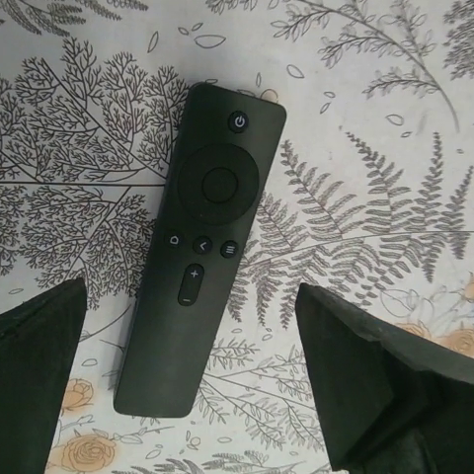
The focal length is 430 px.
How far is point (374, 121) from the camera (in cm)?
18.1
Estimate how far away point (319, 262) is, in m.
0.20
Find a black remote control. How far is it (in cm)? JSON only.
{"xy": [231, 122], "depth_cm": 15.5}
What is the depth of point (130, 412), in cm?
20.2
